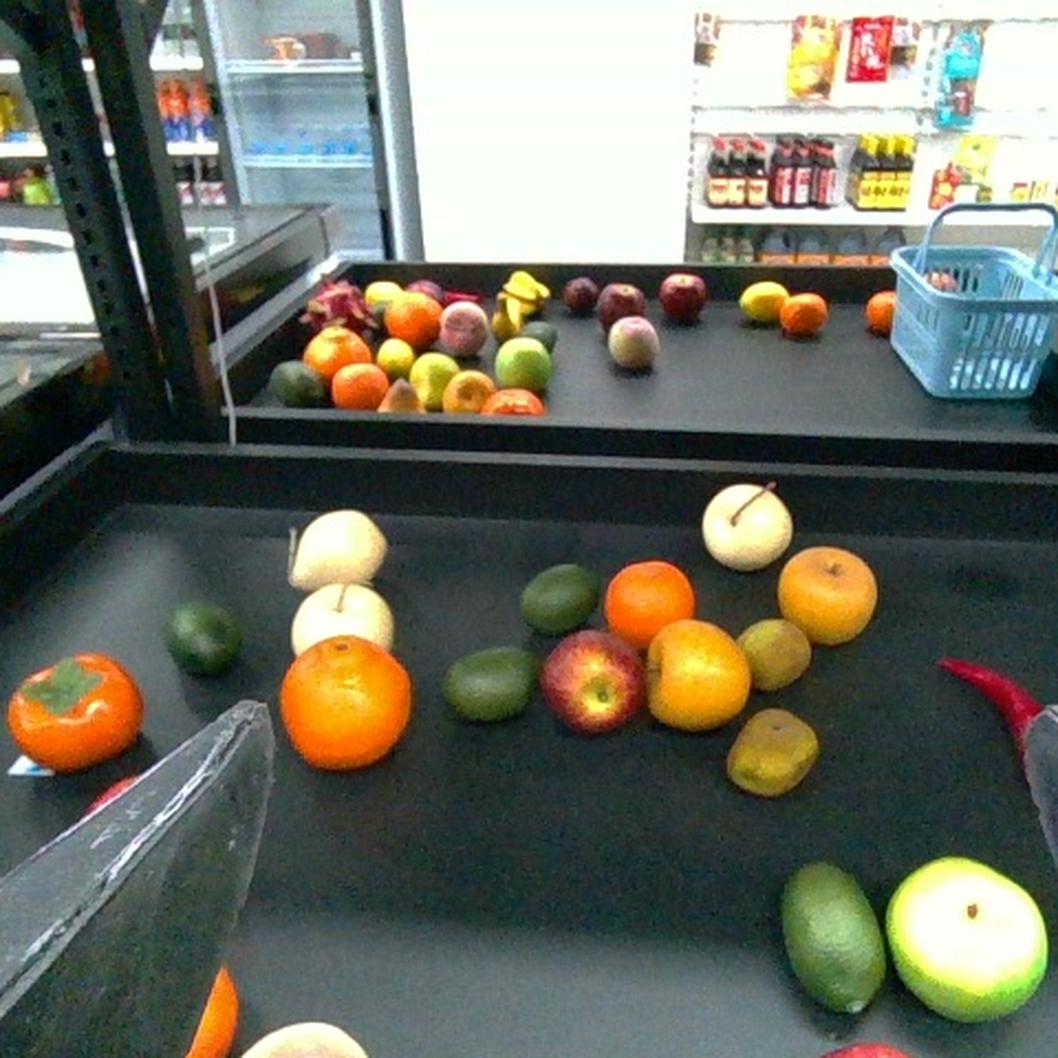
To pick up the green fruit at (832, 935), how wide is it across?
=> 2.1 inches wide.
